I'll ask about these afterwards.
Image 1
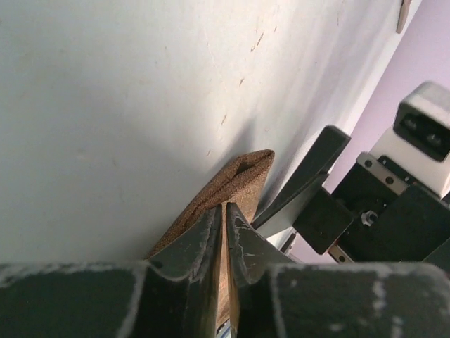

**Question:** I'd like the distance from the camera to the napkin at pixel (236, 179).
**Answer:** About 14.7 centimetres

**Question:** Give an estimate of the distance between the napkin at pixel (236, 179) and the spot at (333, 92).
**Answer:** About 18.3 centimetres

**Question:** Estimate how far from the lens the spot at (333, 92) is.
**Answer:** About 28.2 centimetres

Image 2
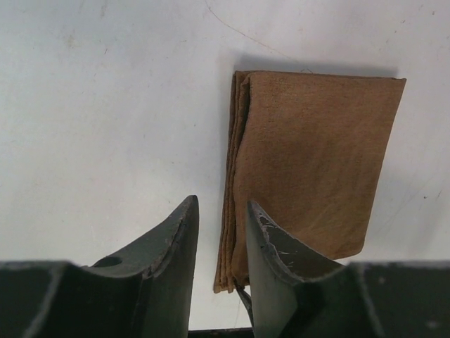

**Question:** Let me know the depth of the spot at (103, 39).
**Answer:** About 20.6 centimetres

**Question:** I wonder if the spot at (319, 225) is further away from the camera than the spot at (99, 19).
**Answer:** Yes

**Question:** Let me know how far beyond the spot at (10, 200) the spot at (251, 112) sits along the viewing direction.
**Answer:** About 5.3 centimetres

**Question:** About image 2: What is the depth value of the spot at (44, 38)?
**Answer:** About 19.0 centimetres

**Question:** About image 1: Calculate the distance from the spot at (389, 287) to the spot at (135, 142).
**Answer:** About 6.7 centimetres

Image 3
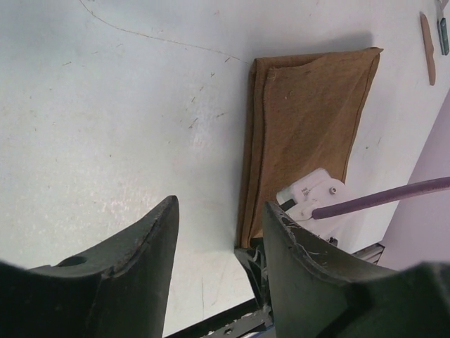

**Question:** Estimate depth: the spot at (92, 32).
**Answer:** About 18.1 centimetres

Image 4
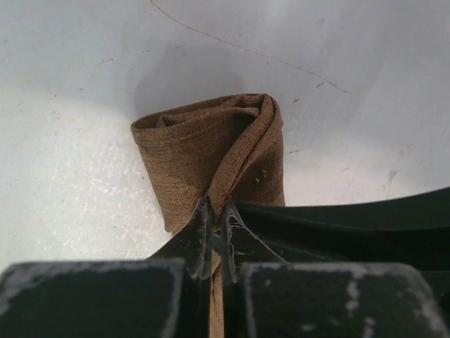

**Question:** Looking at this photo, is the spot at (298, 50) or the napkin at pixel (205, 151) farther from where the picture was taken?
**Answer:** The spot at (298, 50)

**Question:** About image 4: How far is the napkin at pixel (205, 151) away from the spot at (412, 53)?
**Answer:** About 17.3 centimetres

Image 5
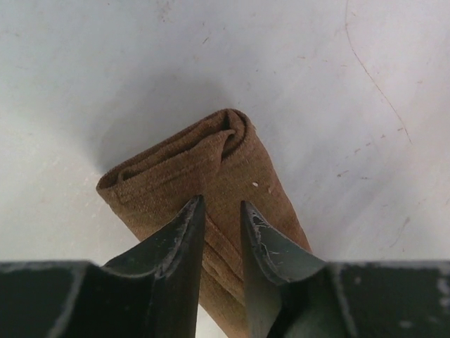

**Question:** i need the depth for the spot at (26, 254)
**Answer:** About 15.0 centimetres

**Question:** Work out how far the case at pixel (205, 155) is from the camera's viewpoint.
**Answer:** About 14.7 centimetres

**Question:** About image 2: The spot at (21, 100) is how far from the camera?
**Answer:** About 19.5 centimetres

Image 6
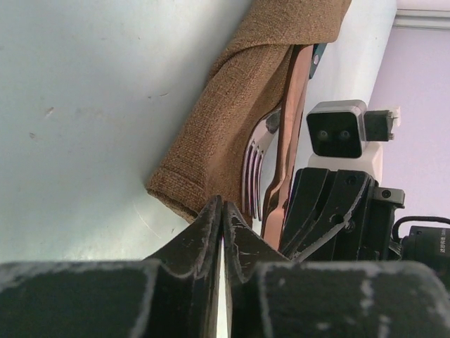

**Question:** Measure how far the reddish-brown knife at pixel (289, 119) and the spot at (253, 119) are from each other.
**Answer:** About 2.1 centimetres

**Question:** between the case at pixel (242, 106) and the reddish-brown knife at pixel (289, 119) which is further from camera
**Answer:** The reddish-brown knife

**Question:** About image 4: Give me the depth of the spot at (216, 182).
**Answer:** About 14.4 centimetres

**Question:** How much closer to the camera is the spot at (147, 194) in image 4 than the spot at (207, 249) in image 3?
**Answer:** 15.3 centimetres

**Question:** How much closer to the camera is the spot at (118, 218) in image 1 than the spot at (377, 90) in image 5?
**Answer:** 11.8 centimetres

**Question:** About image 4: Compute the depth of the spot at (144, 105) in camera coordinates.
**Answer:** About 15.6 centimetres

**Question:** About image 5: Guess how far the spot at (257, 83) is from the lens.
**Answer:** About 16.4 centimetres

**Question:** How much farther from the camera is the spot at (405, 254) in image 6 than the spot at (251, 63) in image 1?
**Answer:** 13.7 centimetres

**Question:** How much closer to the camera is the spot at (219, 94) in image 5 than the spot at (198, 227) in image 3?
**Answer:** 15.5 centimetres

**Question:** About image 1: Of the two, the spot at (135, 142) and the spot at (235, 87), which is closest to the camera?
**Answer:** The spot at (135, 142)

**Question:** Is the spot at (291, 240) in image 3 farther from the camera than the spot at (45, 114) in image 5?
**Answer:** No

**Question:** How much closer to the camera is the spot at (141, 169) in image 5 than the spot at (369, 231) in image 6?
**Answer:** 7.0 centimetres

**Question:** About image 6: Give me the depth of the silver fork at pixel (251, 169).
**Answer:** About 18.3 centimetres

